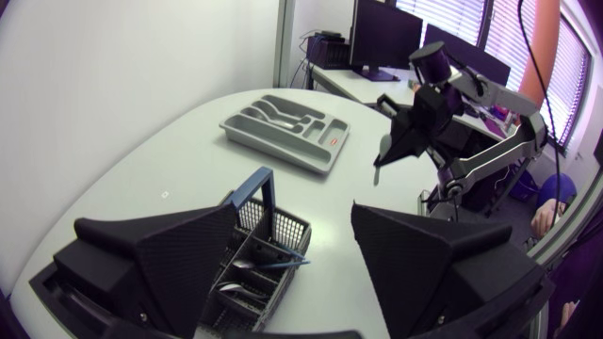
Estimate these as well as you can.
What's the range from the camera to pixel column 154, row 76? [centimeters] ~58.9 cm
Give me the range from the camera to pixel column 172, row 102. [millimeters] ~717 mm
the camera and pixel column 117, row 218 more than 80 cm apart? No
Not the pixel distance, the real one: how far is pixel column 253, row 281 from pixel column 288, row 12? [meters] ~0.985 m
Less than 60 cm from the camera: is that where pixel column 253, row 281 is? Yes
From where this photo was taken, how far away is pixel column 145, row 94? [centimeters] ~58.4 cm
